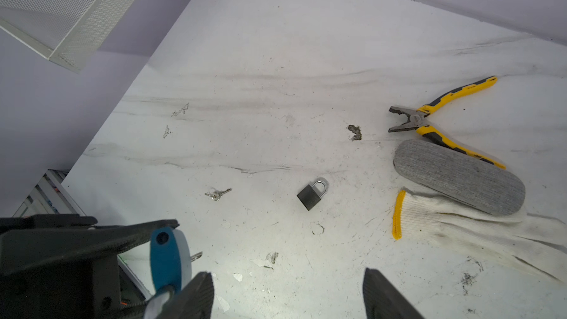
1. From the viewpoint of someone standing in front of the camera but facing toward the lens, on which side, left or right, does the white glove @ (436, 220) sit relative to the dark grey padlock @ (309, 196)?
Left.
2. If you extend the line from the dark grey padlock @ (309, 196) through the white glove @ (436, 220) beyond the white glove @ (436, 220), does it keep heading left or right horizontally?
Right.
